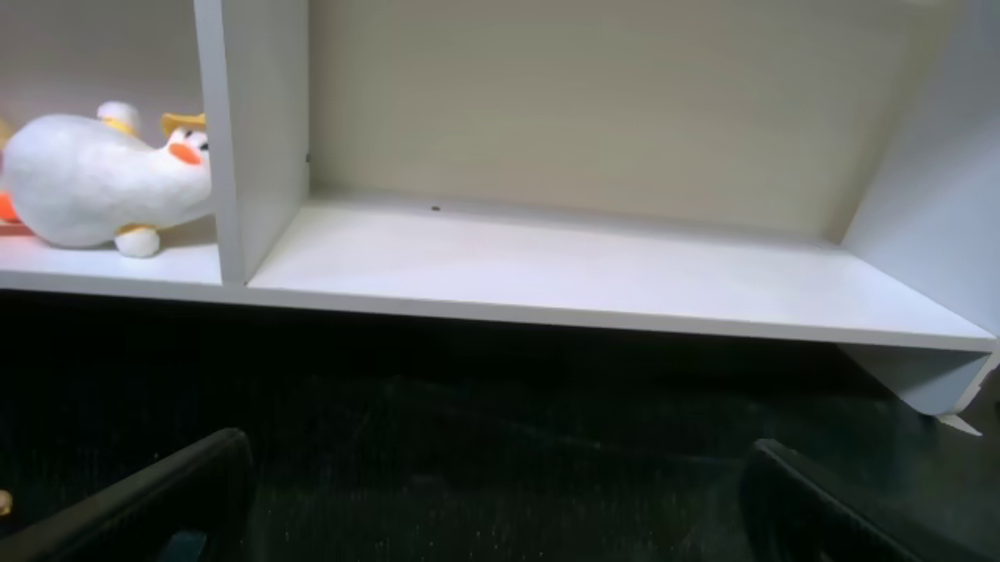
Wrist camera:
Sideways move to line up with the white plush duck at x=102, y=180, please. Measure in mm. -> Left 230 millimetres.
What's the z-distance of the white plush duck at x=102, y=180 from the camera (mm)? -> 291 millimetres.
